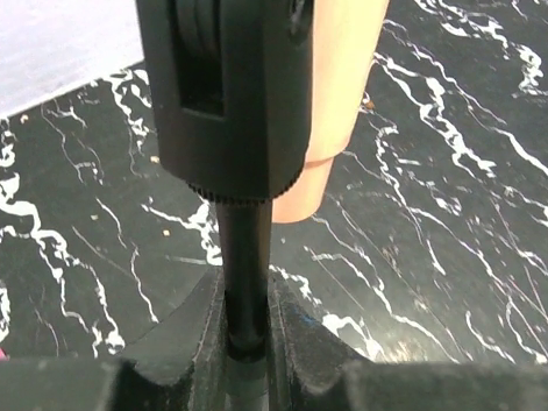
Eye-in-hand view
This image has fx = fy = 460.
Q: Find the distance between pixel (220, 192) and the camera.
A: Roughly 70 millimeters.
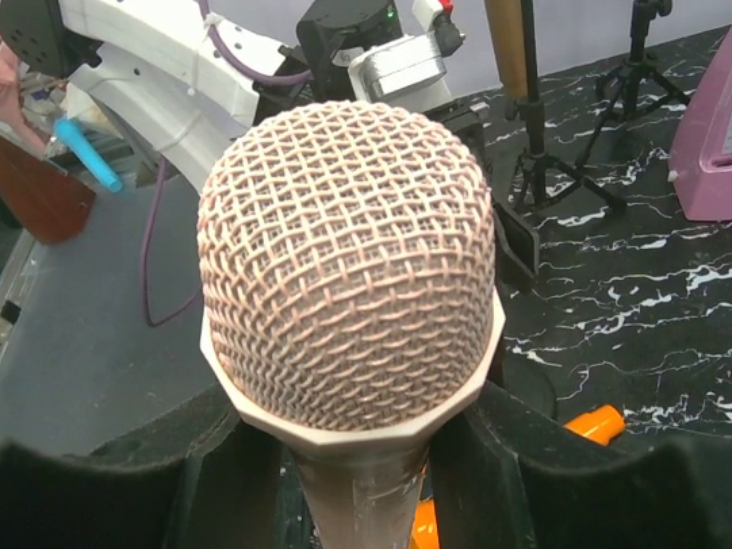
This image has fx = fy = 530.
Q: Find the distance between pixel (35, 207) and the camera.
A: Roughly 858 millimeters.
